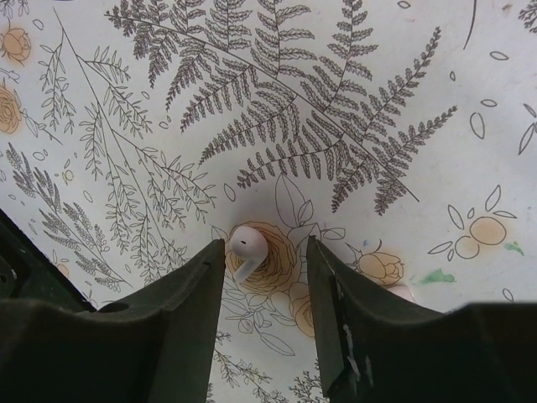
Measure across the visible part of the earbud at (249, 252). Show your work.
Physical size ~ 1.4 cm
Opposite edges: (237, 254), (268, 251)
Size in pixels = sqrt((268 - 237)**2 + (254 - 251)**2) = 31 px
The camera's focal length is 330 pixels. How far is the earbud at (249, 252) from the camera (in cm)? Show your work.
Depth = focal length * physical size / size in pixels = 330 * 1.4 / 31 = 14.9 cm
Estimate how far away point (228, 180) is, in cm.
15.8
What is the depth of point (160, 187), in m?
0.17
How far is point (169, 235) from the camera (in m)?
0.18
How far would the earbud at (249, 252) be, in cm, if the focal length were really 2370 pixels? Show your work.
Depth = focal length * physical size / size in pixels = 2370 * 1.4 / 31 = 107.0 cm
